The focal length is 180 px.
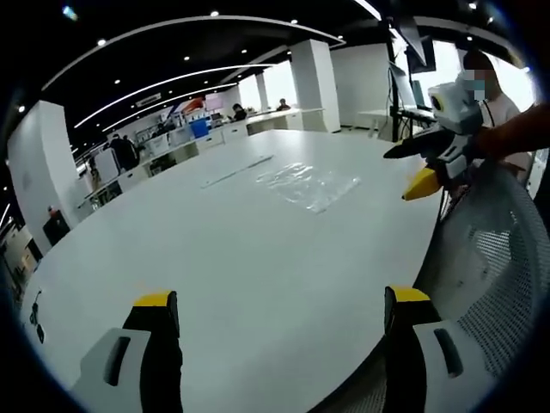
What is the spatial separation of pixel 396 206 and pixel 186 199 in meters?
0.538

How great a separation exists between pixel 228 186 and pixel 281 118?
129.94 inches

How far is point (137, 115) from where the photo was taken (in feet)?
15.308

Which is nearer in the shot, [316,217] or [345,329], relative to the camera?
[345,329]

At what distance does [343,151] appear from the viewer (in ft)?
2.009

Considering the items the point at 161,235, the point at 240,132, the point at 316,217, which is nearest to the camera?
the point at 316,217

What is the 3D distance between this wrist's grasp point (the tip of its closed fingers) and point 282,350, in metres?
0.097

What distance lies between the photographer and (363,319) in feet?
0.501

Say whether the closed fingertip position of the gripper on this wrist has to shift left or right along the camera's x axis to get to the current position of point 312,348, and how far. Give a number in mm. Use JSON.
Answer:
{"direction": "right", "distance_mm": 36}

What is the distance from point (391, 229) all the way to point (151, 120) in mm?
7813

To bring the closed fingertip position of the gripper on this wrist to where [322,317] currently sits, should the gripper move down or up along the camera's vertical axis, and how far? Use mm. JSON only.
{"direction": "down", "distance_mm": 70}

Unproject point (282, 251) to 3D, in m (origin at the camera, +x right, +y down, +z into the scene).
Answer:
(0.004, 0.067, 0.266)

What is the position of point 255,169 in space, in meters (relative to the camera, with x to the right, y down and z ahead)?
(-0.078, -0.122, 0.587)

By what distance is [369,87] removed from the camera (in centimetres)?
374.1

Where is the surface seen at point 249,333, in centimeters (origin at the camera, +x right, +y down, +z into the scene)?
(-3.3, 13.9, 16.3)

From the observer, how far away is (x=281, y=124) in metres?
3.403

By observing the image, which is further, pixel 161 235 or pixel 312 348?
pixel 161 235

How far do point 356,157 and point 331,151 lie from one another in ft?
0.366

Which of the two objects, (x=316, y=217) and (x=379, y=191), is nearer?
(x=316, y=217)

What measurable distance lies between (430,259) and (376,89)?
17.351 feet

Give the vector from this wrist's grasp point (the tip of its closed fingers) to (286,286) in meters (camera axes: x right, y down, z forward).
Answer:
(0.012, 0.049, 0.088)

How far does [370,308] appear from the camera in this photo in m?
0.162

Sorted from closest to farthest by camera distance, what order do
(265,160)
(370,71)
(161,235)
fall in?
(161,235) → (265,160) → (370,71)

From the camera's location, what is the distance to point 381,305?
0.524 feet

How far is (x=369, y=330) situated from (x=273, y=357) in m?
0.102

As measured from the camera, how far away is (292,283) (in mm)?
215

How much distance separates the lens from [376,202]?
0.326 metres
